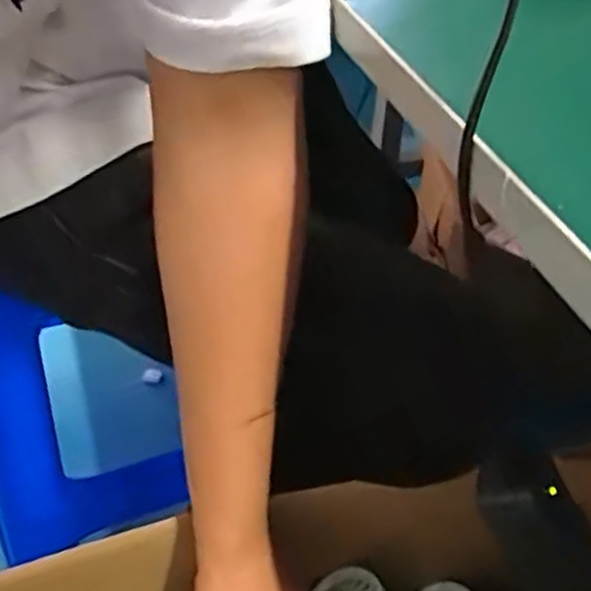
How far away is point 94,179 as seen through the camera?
44.0cm

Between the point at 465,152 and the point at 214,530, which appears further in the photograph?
the point at 214,530

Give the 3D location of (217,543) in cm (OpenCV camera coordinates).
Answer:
(-4.5, 14.6, 42.0)

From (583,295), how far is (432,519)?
34.3cm

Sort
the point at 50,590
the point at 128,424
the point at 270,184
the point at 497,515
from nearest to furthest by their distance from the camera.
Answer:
the point at 497,515 → the point at 270,184 → the point at 50,590 → the point at 128,424

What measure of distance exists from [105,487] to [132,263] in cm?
41.7

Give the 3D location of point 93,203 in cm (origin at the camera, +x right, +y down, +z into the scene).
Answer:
(-11.9, -5.4, 44.5)

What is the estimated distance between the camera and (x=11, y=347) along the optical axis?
0.68 metres

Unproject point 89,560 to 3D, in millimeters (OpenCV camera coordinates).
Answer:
(-137, 178, 489)

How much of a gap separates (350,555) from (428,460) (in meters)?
0.10

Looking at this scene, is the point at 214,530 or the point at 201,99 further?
the point at 214,530

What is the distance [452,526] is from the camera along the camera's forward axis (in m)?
0.51

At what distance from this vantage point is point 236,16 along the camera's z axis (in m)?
0.32

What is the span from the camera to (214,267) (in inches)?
15.13

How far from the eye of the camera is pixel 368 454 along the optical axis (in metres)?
0.49

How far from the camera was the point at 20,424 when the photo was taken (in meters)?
0.72

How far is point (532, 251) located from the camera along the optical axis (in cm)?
21.9

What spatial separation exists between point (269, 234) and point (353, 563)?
0.28 m

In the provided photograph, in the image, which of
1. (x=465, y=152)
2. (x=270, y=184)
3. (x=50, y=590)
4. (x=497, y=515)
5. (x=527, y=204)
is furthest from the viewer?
(x=50, y=590)

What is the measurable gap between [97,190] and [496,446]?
11.59 inches

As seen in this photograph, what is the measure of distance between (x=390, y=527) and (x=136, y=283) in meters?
0.24

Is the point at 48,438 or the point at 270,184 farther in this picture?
the point at 48,438

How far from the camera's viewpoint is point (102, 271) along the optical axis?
0.46 m
